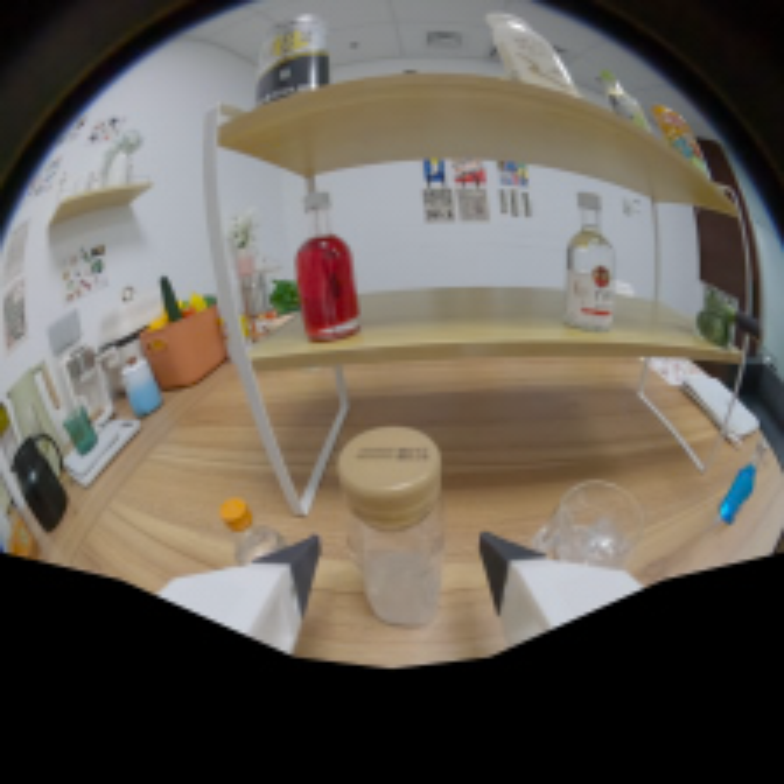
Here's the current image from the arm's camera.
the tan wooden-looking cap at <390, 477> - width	3.4 cm
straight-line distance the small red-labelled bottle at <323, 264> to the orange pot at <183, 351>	54.6 cm
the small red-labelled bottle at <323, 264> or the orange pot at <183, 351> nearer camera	the small red-labelled bottle
